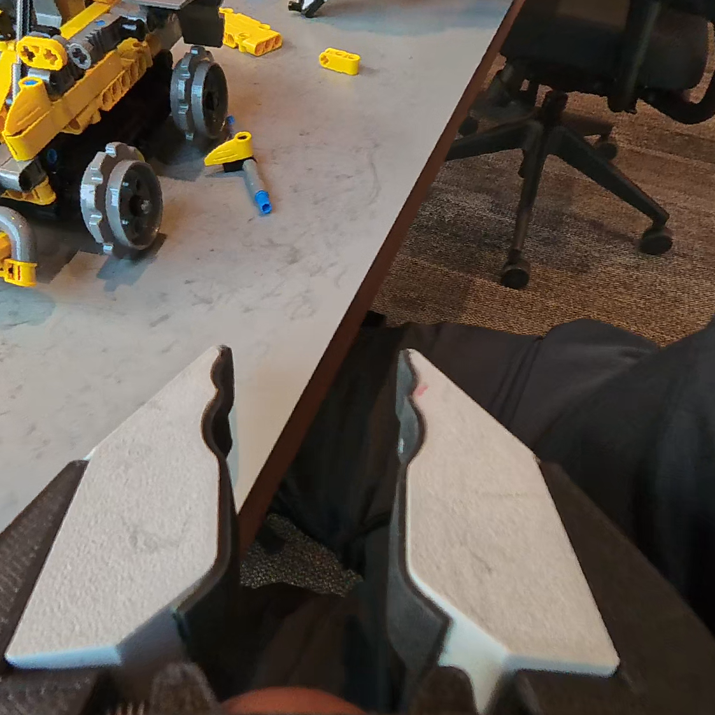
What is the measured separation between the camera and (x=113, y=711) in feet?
0.187

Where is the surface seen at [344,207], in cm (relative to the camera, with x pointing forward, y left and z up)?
(23.3, 0.8, 6.4)

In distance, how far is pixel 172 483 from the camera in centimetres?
8.3

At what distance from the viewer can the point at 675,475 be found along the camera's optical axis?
16.9cm

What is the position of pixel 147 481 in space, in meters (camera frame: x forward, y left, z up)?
(0.083, 0.037, -0.022)

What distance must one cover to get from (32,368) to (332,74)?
0.239 meters

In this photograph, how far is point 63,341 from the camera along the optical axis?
172 mm

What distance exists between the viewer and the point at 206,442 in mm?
93

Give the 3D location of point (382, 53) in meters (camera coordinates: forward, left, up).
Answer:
(0.333, -0.011, 0.182)

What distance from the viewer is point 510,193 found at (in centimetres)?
146.0

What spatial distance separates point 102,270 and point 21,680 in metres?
0.169

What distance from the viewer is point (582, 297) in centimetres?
122.8

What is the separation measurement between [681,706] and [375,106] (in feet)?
0.955

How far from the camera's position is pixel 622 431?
0.204 meters

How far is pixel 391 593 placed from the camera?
0.247 ft
